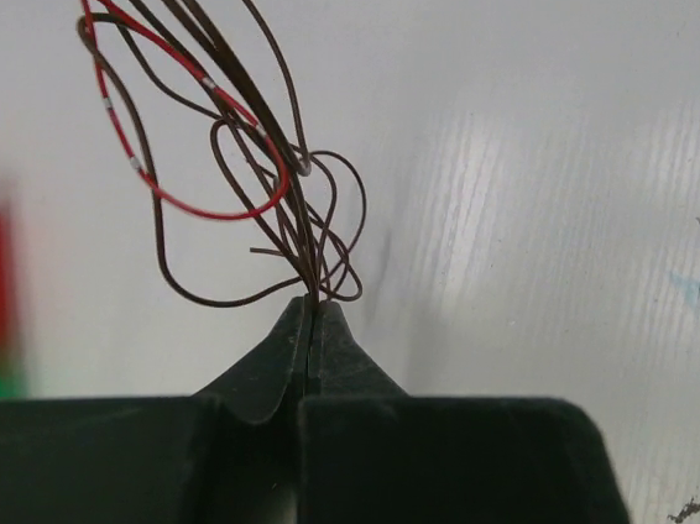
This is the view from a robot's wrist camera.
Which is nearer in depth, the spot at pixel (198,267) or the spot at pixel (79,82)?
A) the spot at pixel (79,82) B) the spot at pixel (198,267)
B)
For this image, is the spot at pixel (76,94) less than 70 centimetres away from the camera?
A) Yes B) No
A)
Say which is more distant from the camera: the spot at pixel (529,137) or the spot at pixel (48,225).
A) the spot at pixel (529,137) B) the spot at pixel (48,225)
B)
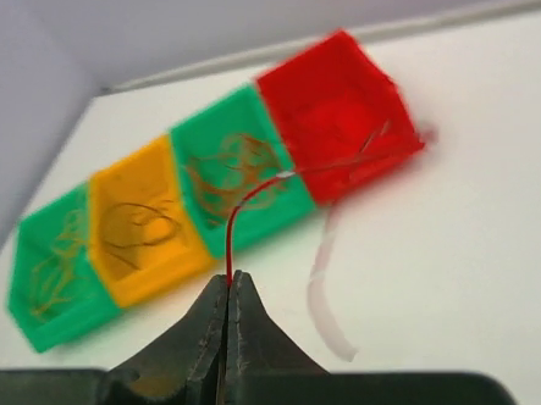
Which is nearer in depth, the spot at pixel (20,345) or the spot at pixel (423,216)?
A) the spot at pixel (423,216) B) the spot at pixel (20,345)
A)
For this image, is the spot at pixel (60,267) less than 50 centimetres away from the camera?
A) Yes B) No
B)
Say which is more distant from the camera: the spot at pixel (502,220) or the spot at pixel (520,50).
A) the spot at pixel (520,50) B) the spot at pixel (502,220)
A)
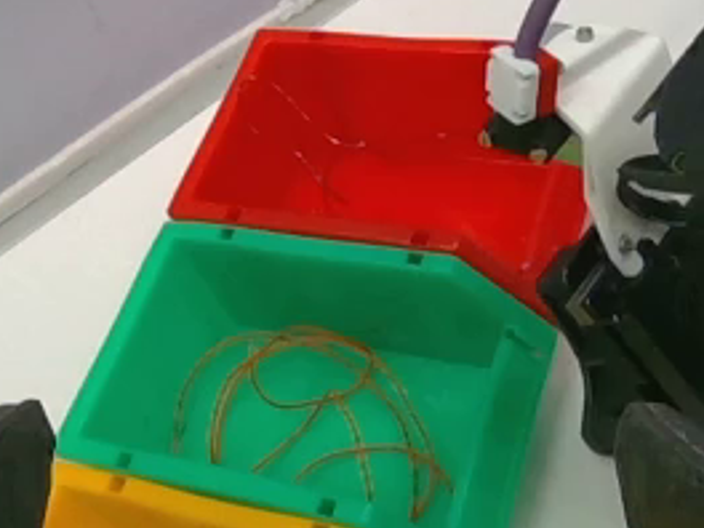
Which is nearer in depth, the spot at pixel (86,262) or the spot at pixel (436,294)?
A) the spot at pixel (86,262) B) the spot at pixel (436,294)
B)
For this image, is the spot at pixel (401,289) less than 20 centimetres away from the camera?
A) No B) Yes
A)
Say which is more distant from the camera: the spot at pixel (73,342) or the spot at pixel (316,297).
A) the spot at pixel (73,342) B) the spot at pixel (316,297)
A)
